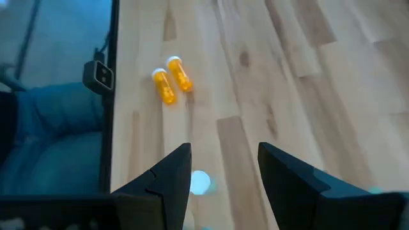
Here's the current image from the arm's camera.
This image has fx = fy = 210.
With 20 centimeters more along my pointing direction, would I still be short of the white cap at <199, 182>? True or false?
false
Should the TCP slide left or right to align with the white cap at <199, 182>? Reply in plain English.
Left, that's it.
Given the wrist camera frame, should the end effector be moved up or down to point directly at the white cap at <199, 182>? Reply in plain English.
Head down to aim at the white cap at <199, 182>.
